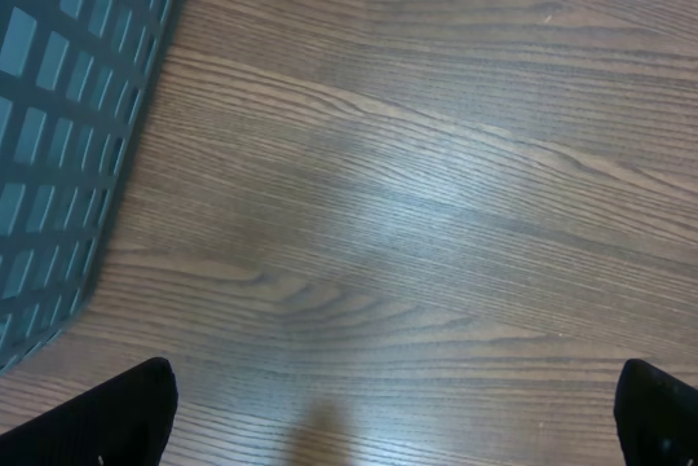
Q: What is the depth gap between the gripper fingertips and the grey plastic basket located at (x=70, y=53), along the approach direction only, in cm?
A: ~14.9 centimetres
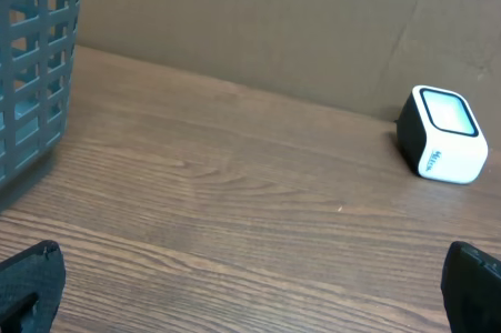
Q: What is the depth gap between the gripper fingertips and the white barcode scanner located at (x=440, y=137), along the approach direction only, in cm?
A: ~34.0 centimetres
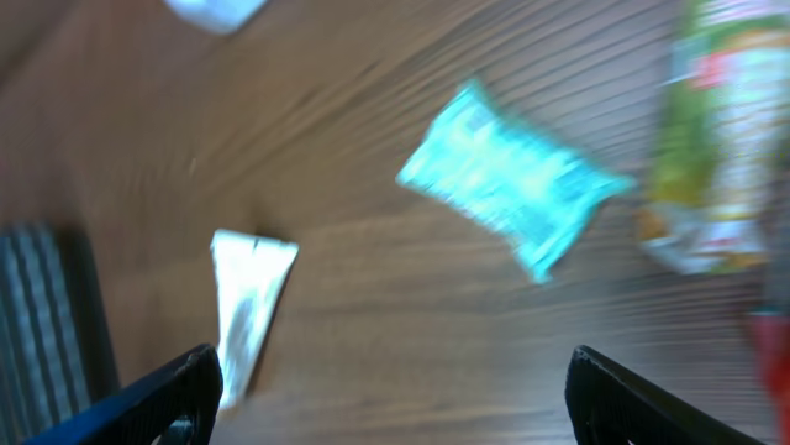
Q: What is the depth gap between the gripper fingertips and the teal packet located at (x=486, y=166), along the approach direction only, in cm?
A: ~17.6 centimetres
